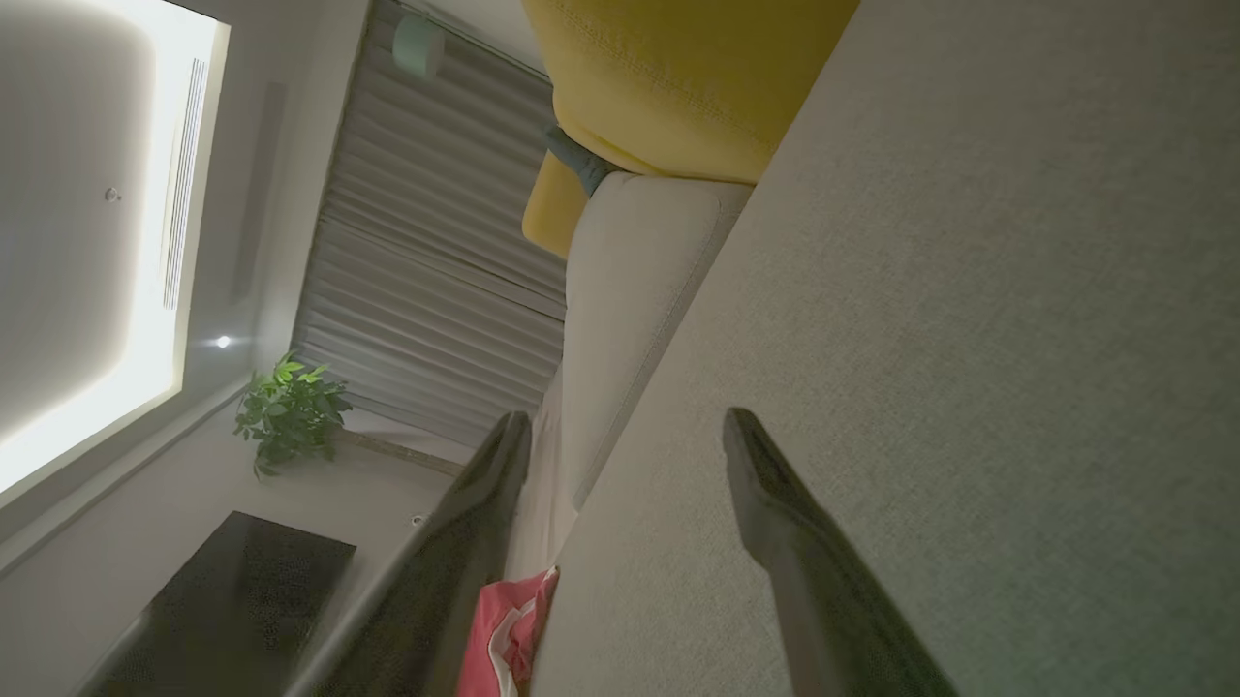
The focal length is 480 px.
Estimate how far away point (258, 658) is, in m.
2.15
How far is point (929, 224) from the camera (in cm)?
19.4
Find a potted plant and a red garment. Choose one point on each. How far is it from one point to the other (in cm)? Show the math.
Potted plant: pixel (291, 408), depth ≈ 318.5 cm
Red garment: pixel (514, 601), depth ≈ 52.1 cm
Difference in the image plane ≈ 211.1 cm
Depth difference = 318.5 - 52.1 = 266.4 cm
Distance = √(difference in the image plane² + depth difference²) = √(211.1² + 266.4²) = 339.9 cm
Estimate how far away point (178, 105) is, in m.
2.34
